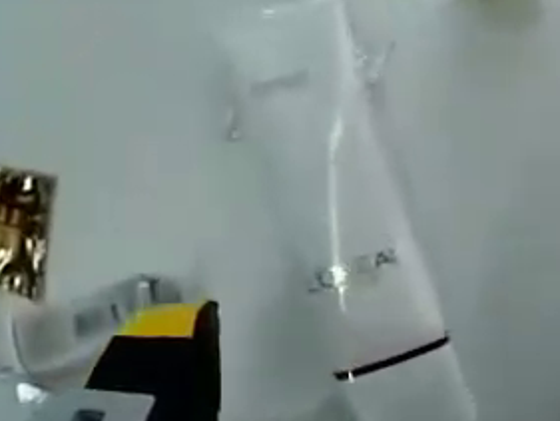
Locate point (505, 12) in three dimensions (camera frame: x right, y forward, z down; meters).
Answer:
(0.110, 0.173, -0.099)

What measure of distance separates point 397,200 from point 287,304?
0.200 feet

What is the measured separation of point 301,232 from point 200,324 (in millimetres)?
63

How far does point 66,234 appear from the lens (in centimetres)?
19.4

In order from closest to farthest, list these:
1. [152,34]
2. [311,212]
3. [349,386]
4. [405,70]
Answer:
[349,386] < [311,212] < [405,70] < [152,34]

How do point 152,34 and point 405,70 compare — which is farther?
point 152,34

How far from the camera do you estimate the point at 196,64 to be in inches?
7.72

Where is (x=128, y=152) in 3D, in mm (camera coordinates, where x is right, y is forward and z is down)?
(-74, 194, -23)

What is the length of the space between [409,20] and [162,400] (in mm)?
186

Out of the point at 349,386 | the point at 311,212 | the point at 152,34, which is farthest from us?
the point at 152,34

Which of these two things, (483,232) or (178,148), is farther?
(178,148)

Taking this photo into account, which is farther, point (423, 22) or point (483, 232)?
point (423, 22)

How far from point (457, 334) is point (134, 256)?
0.461 feet

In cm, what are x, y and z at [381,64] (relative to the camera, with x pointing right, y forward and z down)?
(4.5, 17.9, -6.6)

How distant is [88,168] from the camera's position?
19.7 cm

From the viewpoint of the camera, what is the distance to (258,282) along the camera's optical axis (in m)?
0.173

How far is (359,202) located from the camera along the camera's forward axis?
147 mm

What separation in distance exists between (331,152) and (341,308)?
0.057 m

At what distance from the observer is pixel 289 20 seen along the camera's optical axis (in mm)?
189

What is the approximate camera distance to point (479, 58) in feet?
0.562

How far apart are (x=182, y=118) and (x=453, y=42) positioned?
133 millimetres

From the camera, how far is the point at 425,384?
0.126 metres

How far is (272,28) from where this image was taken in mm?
190
